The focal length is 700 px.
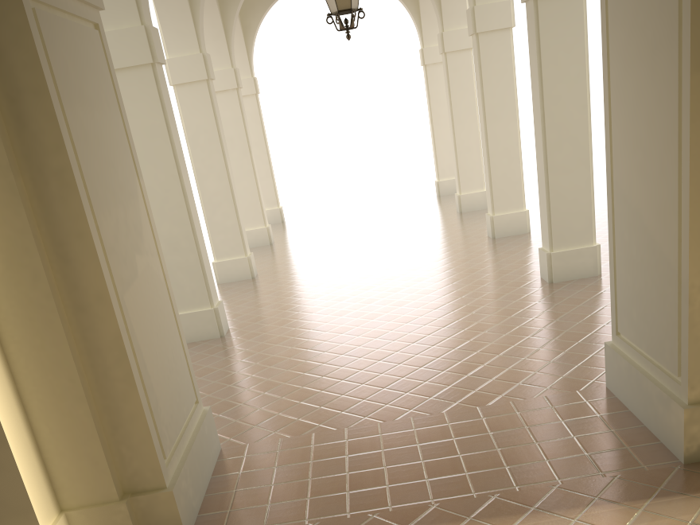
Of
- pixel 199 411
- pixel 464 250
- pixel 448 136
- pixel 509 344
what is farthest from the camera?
pixel 448 136

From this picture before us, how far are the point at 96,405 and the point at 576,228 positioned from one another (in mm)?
7097

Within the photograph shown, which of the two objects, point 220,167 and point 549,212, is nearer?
point 549,212

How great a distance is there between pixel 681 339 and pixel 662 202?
917 millimetres

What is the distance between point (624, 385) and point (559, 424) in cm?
64

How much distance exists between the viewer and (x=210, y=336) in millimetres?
9790

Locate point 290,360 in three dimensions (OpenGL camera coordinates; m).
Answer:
(-0.71, -1.17, -8.27)

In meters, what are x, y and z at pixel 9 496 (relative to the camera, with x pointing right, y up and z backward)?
(-2.11, -1.44, -4.20)

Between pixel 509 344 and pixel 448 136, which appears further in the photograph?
pixel 448 136

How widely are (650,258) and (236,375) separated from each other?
4.81m

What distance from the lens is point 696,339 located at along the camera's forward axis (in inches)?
177

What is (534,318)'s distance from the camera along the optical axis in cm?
831

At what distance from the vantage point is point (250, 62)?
20.3 m

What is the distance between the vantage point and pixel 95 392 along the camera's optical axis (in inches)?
177

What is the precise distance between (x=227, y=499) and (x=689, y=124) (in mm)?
4050

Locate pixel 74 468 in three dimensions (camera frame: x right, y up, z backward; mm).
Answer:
(-1824, -1354, -4489)

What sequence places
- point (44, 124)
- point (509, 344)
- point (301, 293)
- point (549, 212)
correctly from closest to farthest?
point (44, 124) → point (509, 344) → point (549, 212) → point (301, 293)

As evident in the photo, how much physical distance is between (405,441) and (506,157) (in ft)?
28.3

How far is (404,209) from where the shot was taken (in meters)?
19.5

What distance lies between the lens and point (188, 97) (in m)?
13.0

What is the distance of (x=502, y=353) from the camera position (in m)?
7.32

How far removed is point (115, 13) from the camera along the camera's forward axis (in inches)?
356
